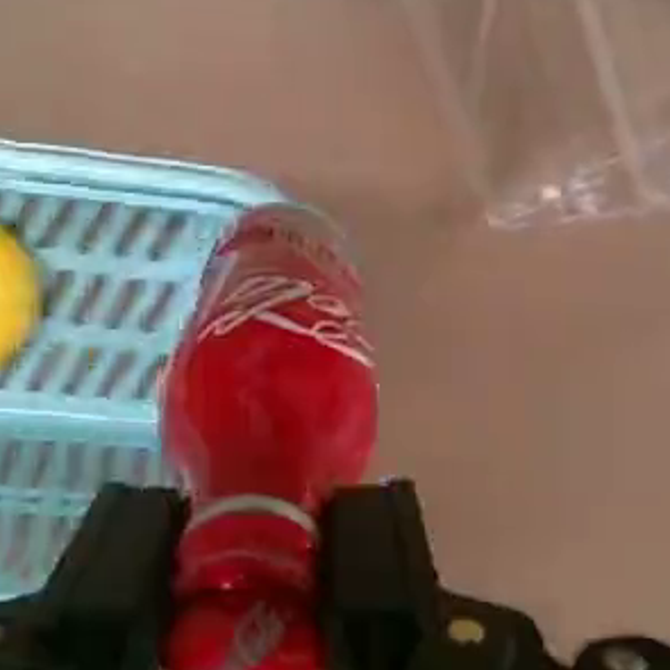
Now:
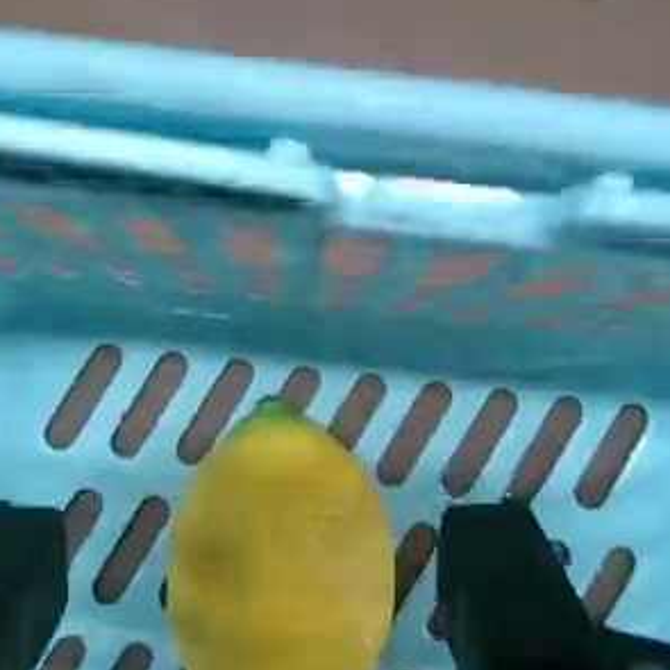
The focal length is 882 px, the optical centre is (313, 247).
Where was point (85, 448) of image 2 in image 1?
out of view
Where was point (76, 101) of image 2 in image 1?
out of view
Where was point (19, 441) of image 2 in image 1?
out of view
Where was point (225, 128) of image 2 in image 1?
out of view
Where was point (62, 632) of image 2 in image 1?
out of view
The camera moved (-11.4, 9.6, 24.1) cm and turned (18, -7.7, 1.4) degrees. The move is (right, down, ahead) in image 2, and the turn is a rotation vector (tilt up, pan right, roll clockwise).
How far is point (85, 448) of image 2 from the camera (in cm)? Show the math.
Same point in image 1: out of view, so can't triangulate
Estimated depth ≈ 28.7 cm
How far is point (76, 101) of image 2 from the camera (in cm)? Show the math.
Same point in image 1: out of view, so can't triangulate
Estimated depth ≈ 11.8 cm
